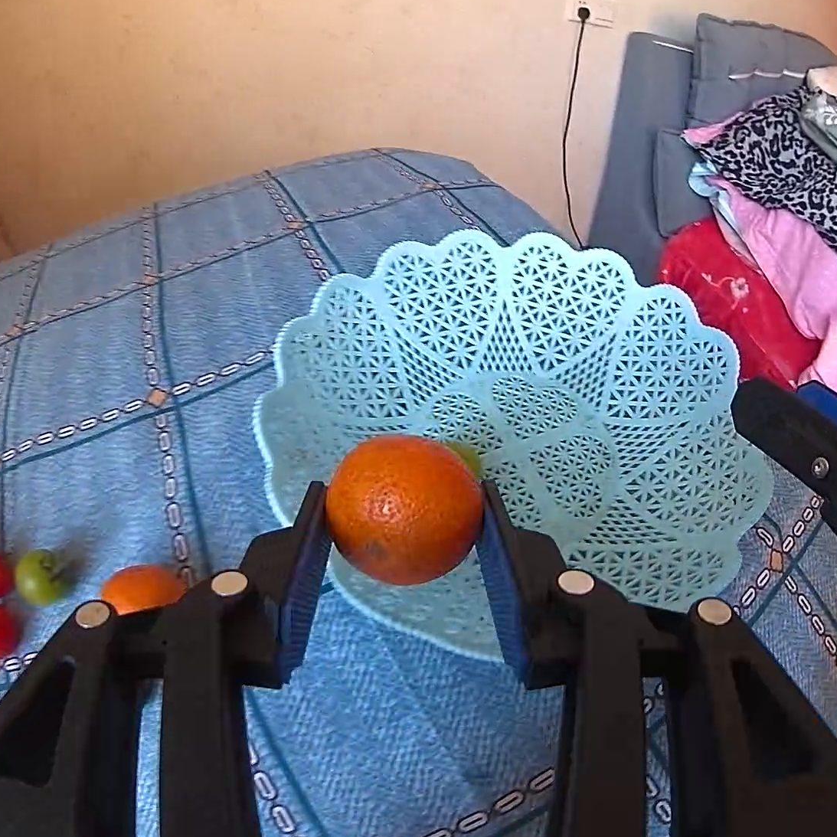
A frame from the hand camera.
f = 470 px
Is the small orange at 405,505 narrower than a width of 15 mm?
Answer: Nope
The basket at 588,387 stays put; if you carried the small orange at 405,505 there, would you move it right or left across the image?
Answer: Right
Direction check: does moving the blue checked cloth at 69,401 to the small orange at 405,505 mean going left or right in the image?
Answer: Right
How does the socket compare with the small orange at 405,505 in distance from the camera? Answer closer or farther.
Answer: Farther
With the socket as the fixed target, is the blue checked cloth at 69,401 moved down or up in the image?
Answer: Up
